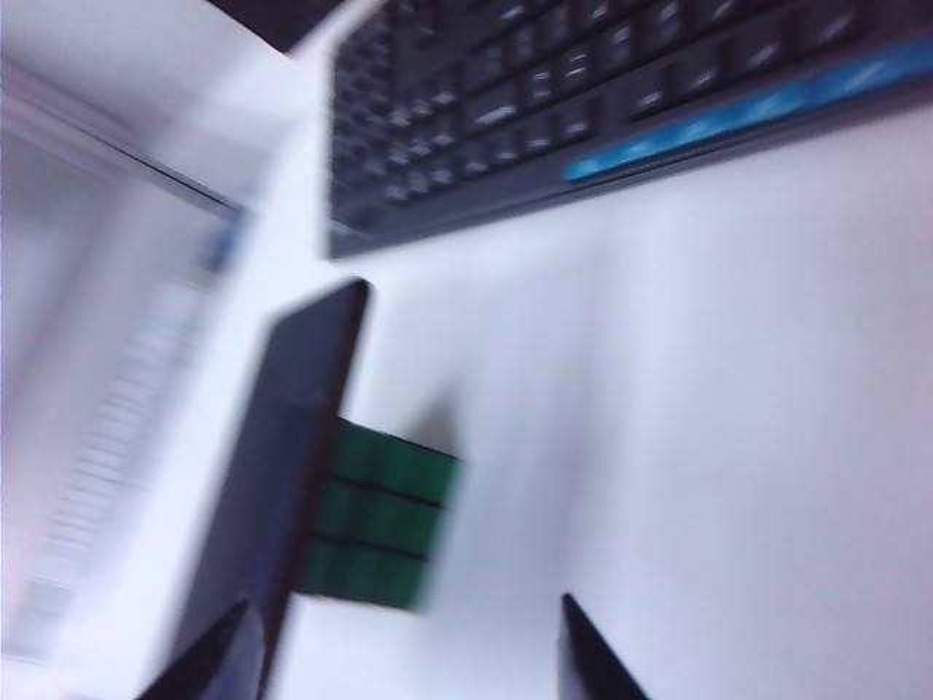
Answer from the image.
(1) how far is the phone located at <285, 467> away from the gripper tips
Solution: 130mm
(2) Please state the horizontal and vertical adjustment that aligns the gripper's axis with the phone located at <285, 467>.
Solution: left: 55mm; down: 64mm
